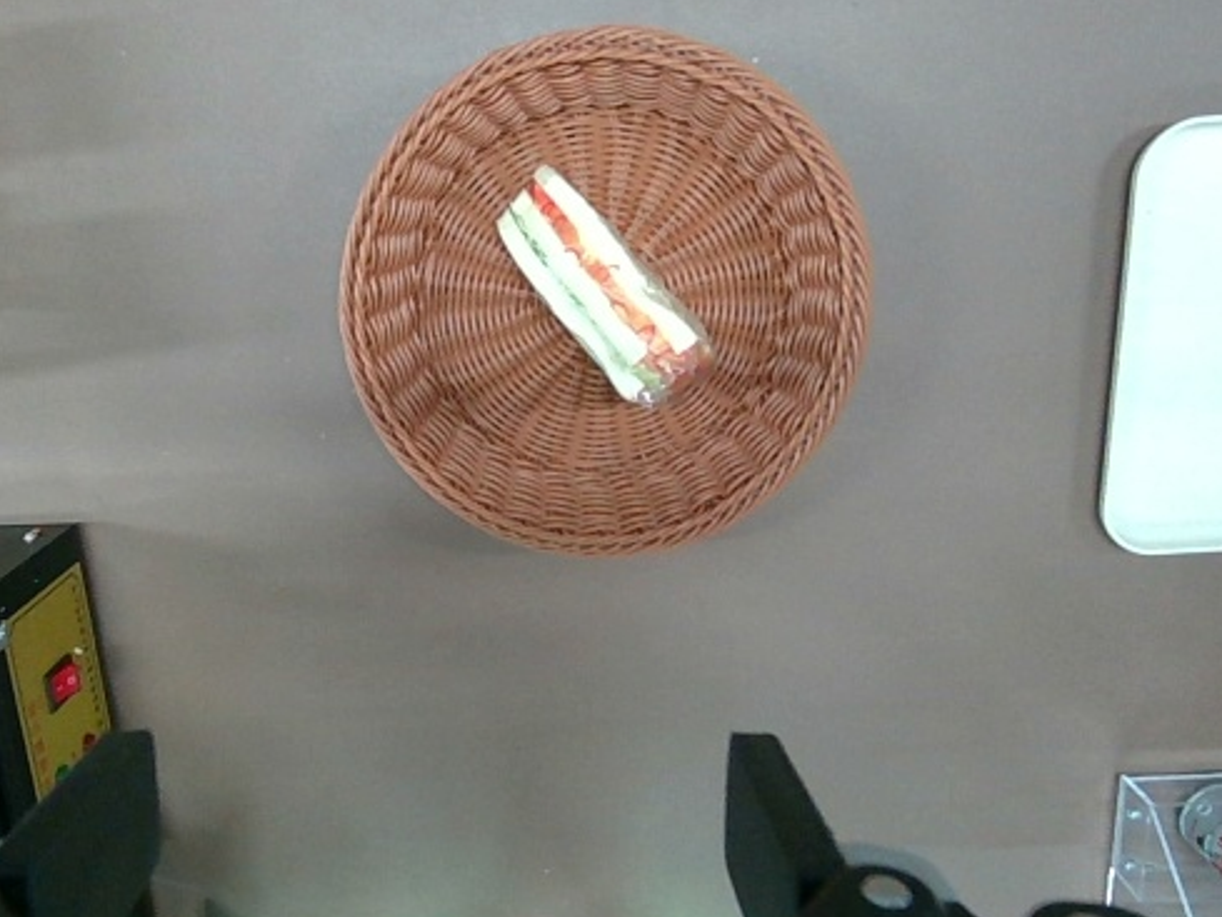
Should the robot plan a narrower path for the basket @ <441, 401> than for the sandwich @ <603, 288>? No
If a gripper can open just wide enough to grasp the sandwich @ <603, 288>, can it open wide enough to grasp the basket @ <441, 401>? No
